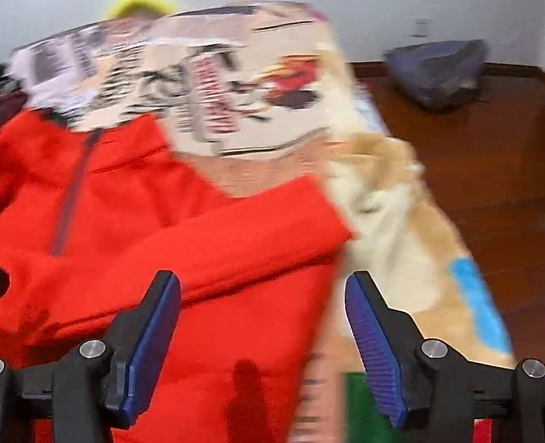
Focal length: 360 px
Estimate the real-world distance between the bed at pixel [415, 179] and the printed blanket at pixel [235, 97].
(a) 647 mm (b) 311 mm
b
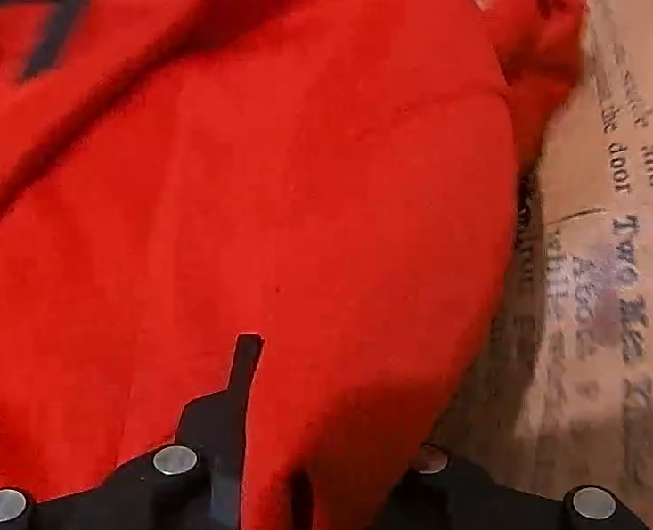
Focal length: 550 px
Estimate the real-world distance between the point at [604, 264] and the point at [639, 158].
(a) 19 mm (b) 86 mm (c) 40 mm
c
